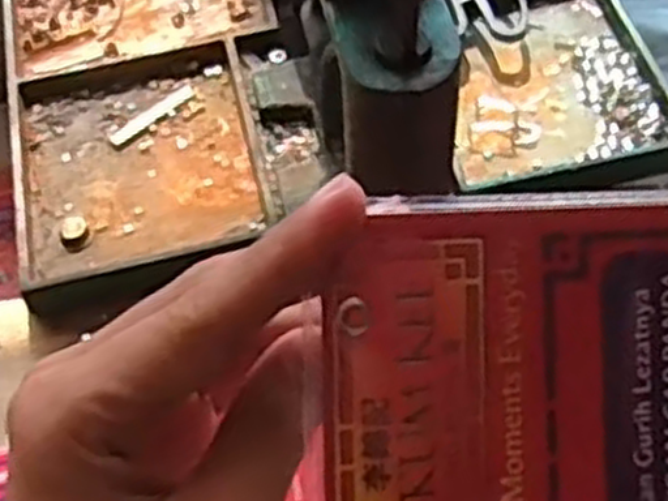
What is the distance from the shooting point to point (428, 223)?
0.778ft

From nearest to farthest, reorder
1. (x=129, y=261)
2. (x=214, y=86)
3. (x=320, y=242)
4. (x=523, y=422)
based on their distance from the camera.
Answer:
(x=320, y=242) < (x=523, y=422) < (x=129, y=261) < (x=214, y=86)

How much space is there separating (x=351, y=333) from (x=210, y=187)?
326 millimetres

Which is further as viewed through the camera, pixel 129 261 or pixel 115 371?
pixel 129 261

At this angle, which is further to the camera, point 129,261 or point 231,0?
point 231,0

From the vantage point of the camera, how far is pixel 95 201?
551 millimetres

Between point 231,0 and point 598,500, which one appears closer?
point 598,500

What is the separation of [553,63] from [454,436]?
392 mm

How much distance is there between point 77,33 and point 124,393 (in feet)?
1.48

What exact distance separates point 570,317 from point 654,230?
29 millimetres

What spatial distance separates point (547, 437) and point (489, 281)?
40 millimetres

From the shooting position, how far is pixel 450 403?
242mm

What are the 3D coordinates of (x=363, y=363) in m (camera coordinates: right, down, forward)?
(0.007, 0.026, 0.239)

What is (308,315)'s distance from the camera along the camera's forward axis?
0.785 ft

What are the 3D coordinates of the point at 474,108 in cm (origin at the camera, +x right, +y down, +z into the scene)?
(7.8, -7.9, 56.7)

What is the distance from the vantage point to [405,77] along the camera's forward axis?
13.12 inches

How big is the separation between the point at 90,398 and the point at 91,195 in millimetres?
347

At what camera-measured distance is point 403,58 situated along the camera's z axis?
0.33 m

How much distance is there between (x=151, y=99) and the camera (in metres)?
0.59

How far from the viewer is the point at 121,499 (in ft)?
0.74

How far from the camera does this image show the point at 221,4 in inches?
24.87

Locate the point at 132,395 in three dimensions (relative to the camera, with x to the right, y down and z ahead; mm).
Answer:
(-43, 31, 222)

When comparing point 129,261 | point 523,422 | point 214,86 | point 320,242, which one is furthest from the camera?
point 214,86
